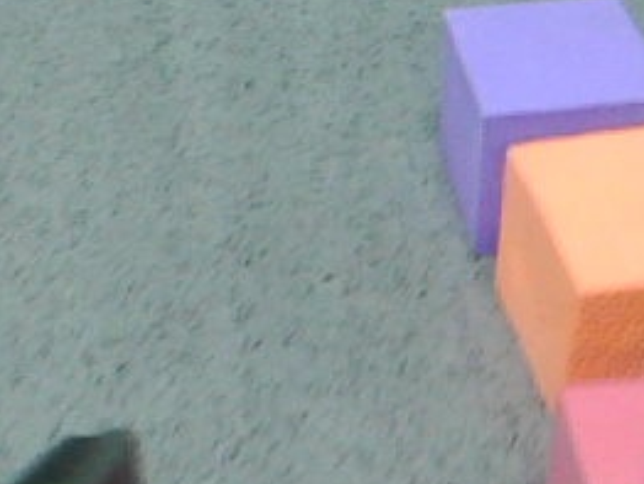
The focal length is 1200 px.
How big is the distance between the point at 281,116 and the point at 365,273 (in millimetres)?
92

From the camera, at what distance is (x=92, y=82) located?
481 millimetres

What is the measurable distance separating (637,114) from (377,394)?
0.383 feet

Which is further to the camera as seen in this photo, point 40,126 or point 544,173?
point 40,126

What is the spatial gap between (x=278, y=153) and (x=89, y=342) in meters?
0.107

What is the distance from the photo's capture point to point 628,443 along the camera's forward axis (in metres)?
0.267

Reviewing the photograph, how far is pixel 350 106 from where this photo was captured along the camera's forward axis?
46.3 cm

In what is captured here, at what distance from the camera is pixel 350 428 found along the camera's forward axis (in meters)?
0.348

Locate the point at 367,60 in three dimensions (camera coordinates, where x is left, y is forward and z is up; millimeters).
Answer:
(-18, 485, 74)

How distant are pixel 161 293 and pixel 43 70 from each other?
14.1cm

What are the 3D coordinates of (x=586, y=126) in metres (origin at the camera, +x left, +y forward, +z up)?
(-0.081, 0.366, 0.035)

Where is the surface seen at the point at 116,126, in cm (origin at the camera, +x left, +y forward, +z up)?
(7.7, 45.9, 4.4)

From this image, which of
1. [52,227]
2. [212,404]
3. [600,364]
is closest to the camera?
[600,364]

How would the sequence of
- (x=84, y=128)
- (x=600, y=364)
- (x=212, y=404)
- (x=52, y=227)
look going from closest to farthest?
1. (x=600, y=364)
2. (x=212, y=404)
3. (x=52, y=227)
4. (x=84, y=128)

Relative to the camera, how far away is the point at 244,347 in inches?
14.71

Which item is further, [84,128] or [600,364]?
[84,128]

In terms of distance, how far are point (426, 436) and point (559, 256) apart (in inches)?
2.67

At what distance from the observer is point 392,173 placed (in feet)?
1.418

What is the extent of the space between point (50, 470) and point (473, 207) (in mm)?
299

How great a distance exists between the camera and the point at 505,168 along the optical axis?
1.150 feet

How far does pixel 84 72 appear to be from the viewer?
0.486 metres

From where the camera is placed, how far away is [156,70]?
48.5 cm

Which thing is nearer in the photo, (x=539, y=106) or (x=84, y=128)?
(x=539, y=106)
